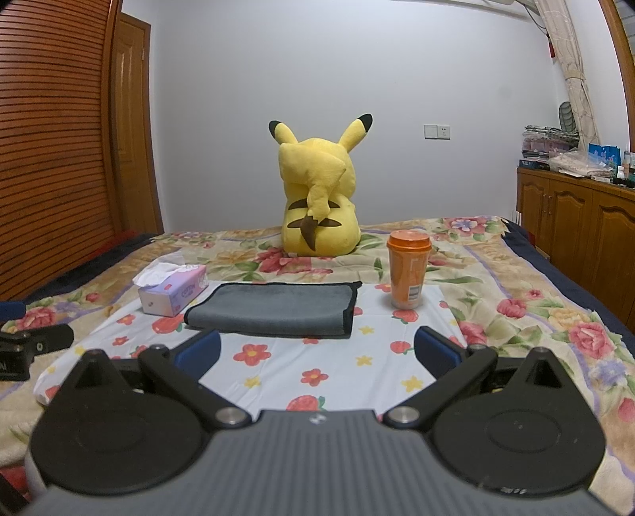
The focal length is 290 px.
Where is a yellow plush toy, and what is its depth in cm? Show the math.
Pixel: (320, 224)
Endpoints: (322, 139), (330, 256)
Apparent size = sqrt((330 - 322)^2 + (256 - 139)^2) = 117 px
True size ≈ 35.5 cm
Depth = focal length * true size / apparent size = 290 * 35.5 / 117 = 88.0 cm
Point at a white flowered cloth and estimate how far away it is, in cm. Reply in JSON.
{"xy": [373, 370], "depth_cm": 37.7}
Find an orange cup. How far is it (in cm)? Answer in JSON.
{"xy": [408, 248], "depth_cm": 48.0}
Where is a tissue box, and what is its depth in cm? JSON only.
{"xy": [168, 298], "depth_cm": 51.6}
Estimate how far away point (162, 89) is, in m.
1.657
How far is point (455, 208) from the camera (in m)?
1.752
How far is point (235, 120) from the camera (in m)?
1.710
